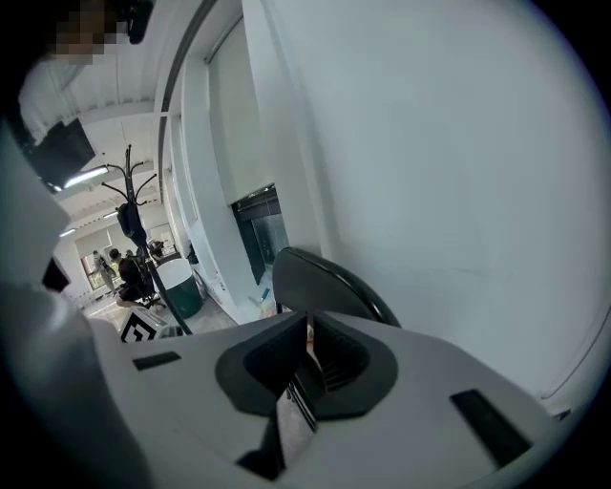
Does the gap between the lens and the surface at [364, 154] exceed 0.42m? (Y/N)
N
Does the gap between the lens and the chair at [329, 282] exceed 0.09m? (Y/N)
Y
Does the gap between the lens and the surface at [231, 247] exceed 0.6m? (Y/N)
Y
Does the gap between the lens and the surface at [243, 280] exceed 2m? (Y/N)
N
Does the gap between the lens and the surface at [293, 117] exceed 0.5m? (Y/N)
N
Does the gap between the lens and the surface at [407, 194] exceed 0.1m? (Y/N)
Y
